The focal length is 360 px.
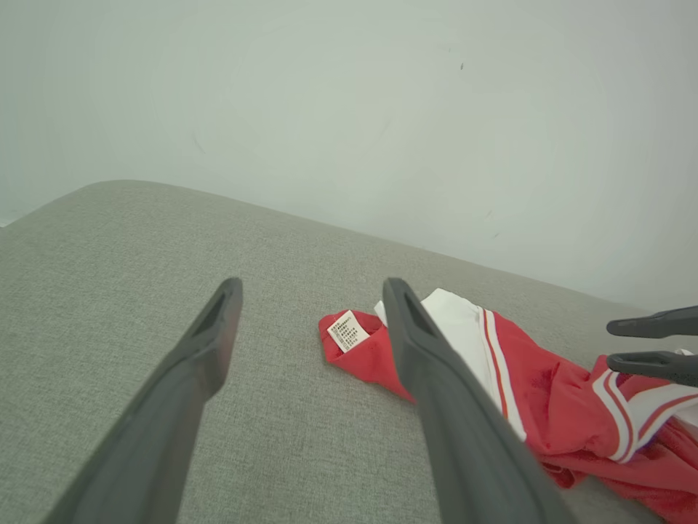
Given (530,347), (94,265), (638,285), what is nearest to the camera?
(94,265)

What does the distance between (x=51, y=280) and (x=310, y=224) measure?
0.280 metres

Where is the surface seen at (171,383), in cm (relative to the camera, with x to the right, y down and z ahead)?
(-3.5, 2.4, 6.7)

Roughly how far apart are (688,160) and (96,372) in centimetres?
84.0

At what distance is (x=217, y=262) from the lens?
0.318m

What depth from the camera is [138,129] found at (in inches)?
22.09

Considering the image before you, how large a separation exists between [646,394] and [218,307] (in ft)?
0.940

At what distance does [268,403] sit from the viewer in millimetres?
220

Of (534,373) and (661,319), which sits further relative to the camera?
(534,373)

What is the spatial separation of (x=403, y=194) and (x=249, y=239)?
338 mm

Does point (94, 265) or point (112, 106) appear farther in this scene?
point (112, 106)

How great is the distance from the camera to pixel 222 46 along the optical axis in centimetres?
50.6

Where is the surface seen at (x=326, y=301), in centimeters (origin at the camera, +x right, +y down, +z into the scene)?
(-2.0, 3.5, 31.4)

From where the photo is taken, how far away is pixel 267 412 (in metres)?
0.215

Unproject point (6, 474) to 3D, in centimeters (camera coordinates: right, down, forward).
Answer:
(-16.7, 10.5, 15.0)

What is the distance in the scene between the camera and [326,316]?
27.3 centimetres

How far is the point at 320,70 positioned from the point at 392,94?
0.382 ft

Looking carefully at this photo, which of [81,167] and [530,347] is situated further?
[81,167]

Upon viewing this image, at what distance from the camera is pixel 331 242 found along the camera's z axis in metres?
0.419

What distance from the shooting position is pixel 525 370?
0.961 feet

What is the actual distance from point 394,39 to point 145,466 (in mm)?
586

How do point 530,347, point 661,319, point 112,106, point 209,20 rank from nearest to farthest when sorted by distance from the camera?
point 661,319 < point 530,347 < point 209,20 < point 112,106

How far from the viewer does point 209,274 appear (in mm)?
301
